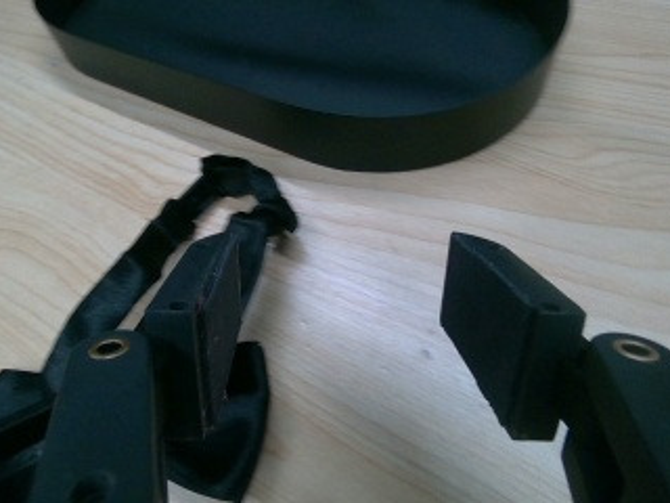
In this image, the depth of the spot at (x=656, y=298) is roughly 15.3 cm.
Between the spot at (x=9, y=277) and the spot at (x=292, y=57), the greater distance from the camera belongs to the spot at (x=292, y=57).
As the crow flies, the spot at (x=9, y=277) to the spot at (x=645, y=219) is 24.4 cm.
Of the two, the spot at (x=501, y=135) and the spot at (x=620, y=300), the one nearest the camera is the spot at (x=620, y=300).
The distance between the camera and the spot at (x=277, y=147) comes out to 20.1 cm.
